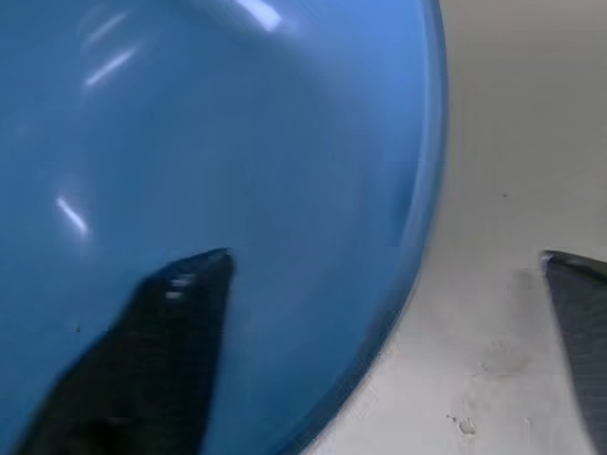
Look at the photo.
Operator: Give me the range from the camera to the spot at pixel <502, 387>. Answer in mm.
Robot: 99 mm, roughly.
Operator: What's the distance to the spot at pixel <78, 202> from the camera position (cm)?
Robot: Roughly 14.0 cm from the viewpoint.
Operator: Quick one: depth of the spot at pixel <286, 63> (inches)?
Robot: About 4.8 in from the camera.
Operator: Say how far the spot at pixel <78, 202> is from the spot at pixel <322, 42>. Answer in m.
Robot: Estimated: 0.076 m.
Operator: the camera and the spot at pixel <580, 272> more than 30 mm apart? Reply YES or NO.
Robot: YES
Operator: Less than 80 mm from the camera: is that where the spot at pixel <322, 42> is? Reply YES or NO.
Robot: NO
